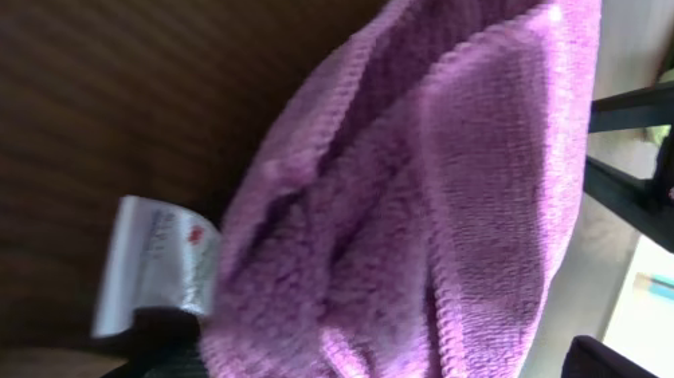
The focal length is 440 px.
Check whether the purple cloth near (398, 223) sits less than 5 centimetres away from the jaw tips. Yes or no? Yes.
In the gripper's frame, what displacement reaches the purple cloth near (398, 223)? 0.2 inches right, then 1.1 inches up, then 0.4 inches forward.
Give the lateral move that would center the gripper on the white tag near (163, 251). 1.6 inches left.
